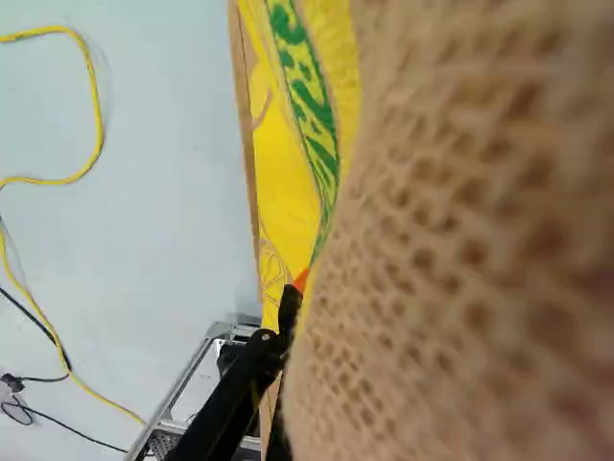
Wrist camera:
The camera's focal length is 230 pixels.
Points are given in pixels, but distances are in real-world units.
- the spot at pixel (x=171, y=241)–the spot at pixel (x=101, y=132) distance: 30.0 centimeters
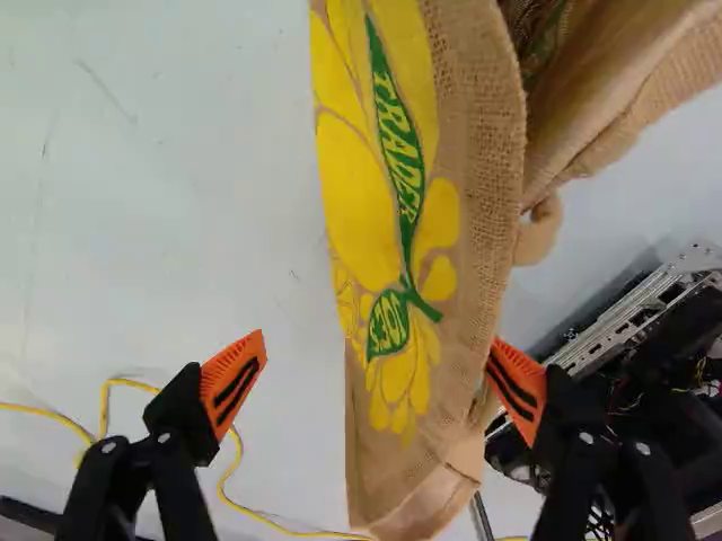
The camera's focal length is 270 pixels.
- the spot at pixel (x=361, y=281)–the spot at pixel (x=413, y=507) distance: 23.6 centimeters
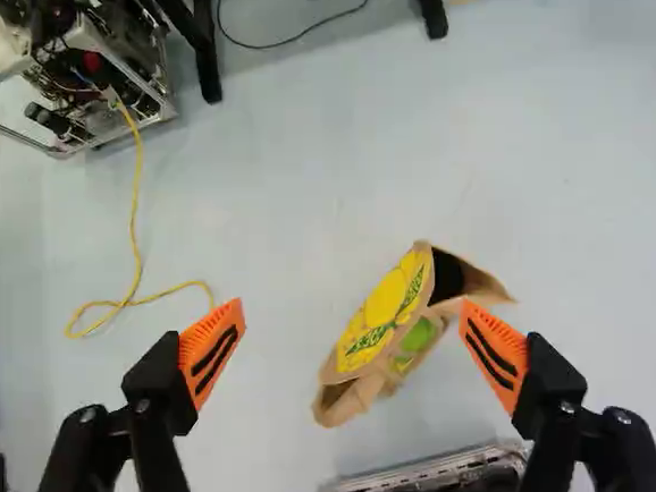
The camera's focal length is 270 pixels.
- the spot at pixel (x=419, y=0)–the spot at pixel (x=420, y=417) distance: 145.9 centimeters
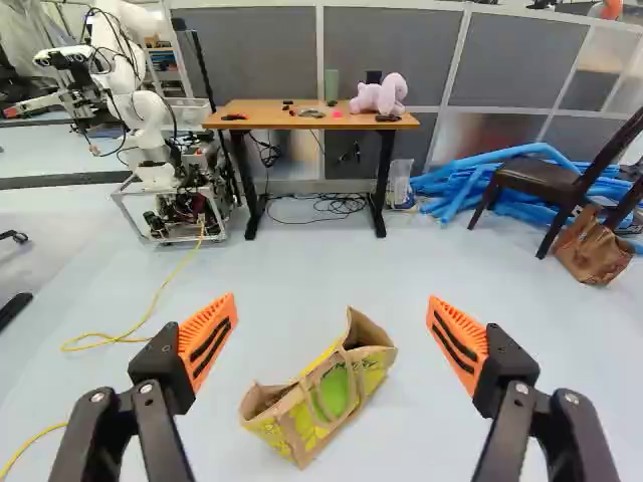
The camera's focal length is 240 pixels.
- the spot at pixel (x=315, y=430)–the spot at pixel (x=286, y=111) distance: 145.0 centimeters
